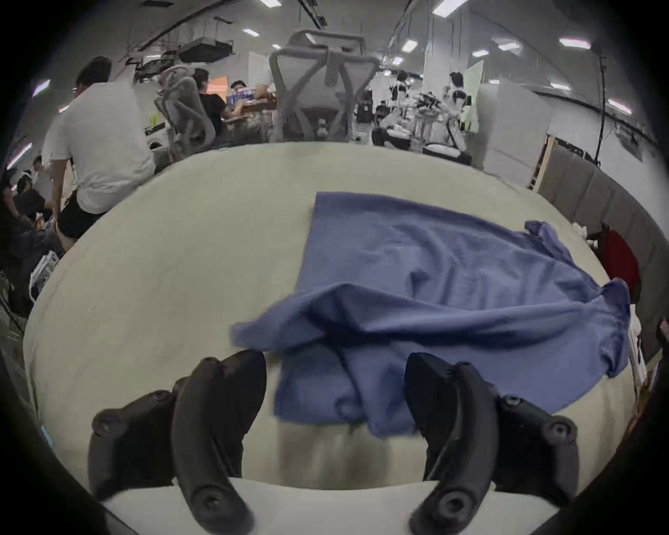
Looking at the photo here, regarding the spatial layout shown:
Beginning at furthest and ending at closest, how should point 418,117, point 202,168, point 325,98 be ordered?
point 418,117
point 325,98
point 202,168

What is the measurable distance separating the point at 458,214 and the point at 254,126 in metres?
1.559

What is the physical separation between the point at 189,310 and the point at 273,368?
10.0 centimetres

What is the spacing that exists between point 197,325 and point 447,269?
10.24 inches

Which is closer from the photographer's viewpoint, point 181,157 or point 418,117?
point 181,157

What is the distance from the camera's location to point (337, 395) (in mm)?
113

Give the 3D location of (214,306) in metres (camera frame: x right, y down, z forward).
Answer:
(-0.110, 0.035, 0.159)

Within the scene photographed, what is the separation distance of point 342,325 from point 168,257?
240 millimetres

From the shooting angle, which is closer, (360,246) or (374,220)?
(360,246)

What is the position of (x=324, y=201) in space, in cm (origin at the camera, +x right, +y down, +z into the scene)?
(-1.4, -9.4, 26.7)

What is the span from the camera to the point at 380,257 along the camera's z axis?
21.1 cm

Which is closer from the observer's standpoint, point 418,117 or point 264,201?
point 264,201

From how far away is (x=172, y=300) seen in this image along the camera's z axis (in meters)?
0.158

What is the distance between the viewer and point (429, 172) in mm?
503

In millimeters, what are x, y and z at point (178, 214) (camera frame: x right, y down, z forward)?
(-293, -102, 289)

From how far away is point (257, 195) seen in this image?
327 mm

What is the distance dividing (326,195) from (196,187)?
1.173ft

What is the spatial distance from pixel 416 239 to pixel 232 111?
163.0 cm

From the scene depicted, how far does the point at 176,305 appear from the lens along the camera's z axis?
15.4cm

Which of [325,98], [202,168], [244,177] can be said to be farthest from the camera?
[325,98]

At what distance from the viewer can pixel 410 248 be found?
220mm

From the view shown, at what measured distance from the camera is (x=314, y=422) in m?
0.102

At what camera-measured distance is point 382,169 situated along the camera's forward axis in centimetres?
47.4
